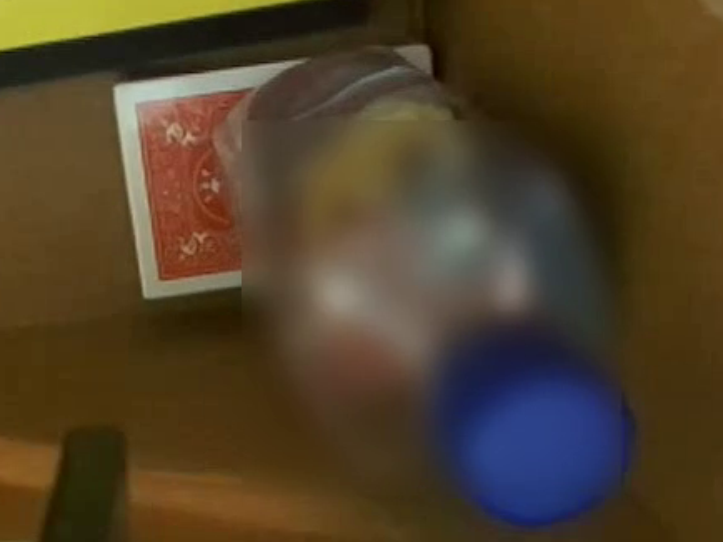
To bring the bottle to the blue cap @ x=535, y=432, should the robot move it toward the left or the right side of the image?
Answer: right
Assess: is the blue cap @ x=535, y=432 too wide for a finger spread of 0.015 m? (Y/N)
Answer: Y
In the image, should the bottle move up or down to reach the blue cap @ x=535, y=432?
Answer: down
